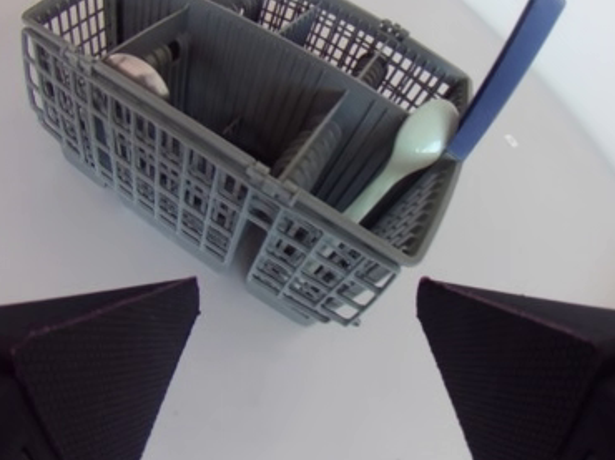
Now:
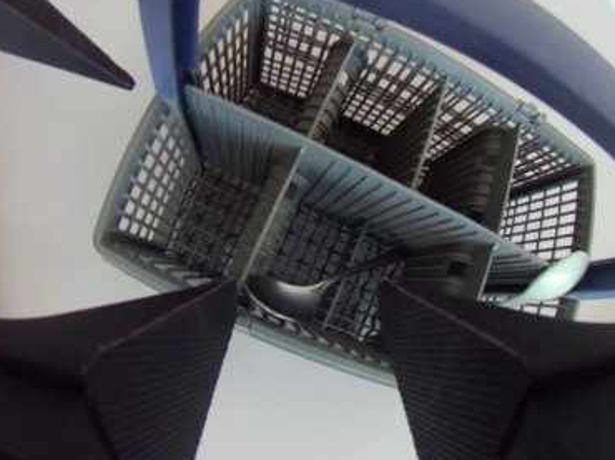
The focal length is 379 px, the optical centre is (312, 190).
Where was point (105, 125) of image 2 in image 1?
[49, 224]
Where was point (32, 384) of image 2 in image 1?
on the gripper
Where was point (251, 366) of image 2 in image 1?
out of view
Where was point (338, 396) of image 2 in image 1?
out of view
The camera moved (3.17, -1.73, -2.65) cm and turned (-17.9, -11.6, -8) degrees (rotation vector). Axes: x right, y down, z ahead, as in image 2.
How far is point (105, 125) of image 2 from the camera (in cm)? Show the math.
Same point in image 1: (49, 224)
Lens distortion: too large to triangulate
Depth by eye: about 25.0 cm
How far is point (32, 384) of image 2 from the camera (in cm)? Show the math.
Same point in image 1: it moves with the camera, so can't triangulate
Depth by eye: about 3.8 cm
